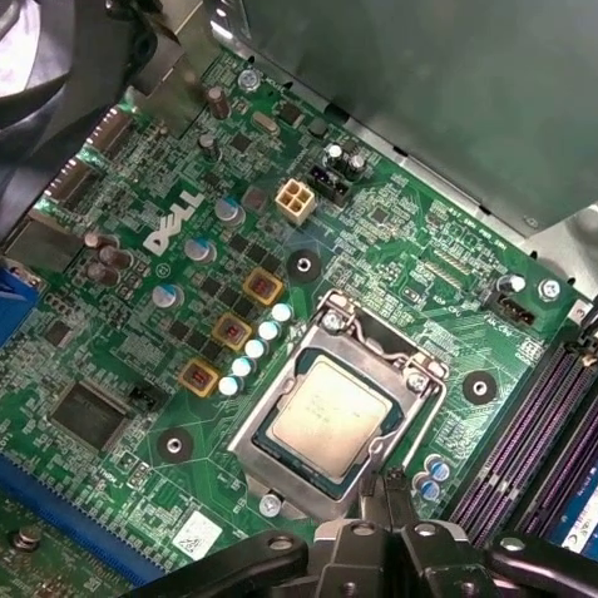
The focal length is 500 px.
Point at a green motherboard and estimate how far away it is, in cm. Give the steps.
Position in the image: (416, 260)
Edge pixels: (116, 535), (380, 154)
Apparent span = sqrt((380 - 116)^2 + (535 - 154)^2) = 464 px
Physical span ≈ 16.2 cm
Depth = focal length * physical span / apparent span = 500 * 16.2 / 464 = 17.5 cm
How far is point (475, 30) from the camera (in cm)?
11.5
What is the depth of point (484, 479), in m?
0.168
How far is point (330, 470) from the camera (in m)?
0.166
